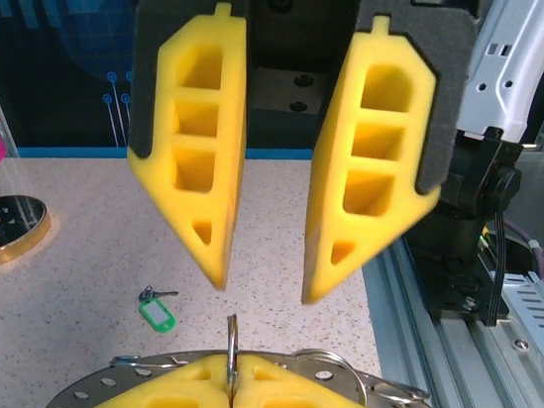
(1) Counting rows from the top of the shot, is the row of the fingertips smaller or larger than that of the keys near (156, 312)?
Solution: The row number is larger for the fingertips.
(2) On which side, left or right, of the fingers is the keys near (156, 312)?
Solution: For the keys near (156, 312), it's left.
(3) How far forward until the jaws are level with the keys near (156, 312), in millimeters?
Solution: 246 mm from the fingertips.
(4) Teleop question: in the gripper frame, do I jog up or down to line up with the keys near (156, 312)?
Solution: The gripper should go down.
